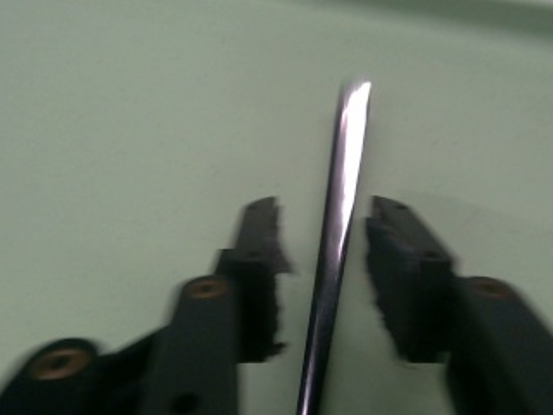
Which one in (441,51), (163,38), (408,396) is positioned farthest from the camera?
(163,38)

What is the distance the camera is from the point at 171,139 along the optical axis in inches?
5.91

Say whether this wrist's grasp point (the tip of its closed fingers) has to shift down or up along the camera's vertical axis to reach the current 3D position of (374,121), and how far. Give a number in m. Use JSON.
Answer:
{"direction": "up", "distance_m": 0.036}

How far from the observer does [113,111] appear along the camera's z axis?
0.533 ft

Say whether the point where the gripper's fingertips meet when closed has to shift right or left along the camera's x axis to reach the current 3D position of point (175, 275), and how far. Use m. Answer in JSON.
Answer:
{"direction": "left", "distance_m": 0.049}

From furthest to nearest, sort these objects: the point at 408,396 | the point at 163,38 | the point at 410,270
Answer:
the point at 163,38, the point at 408,396, the point at 410,270

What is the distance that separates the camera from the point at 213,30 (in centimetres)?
15.9

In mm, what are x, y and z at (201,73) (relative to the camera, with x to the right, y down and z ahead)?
(-31, -55, 155)

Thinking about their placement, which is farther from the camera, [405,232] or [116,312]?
[116,312]

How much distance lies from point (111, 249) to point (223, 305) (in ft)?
0.311

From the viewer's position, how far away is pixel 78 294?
0.142 m

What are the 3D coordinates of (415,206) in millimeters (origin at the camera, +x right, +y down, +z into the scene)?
(44, 0, 116)

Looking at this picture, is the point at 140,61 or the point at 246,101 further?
the point at 140,61

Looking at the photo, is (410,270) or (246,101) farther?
(246,101)

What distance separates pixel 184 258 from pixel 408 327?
86 millimetres

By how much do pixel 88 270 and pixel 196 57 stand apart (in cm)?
9.5

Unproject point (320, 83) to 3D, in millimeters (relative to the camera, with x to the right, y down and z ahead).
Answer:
(16, -46, 138)

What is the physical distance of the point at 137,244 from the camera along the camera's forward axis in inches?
5.58

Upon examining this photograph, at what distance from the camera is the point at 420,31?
0.432 ft

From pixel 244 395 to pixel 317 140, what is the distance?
86 millimetres

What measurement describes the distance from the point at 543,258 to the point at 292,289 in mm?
73

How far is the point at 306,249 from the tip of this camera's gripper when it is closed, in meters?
0.014

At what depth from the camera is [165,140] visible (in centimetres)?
15.1

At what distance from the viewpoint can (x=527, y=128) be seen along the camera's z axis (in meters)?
0.113

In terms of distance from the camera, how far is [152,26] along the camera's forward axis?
0.169 m

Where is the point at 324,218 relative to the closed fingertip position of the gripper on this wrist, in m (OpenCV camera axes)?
(0.002, -0.003, 0.012)

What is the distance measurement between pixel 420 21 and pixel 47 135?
16.1 centimetres
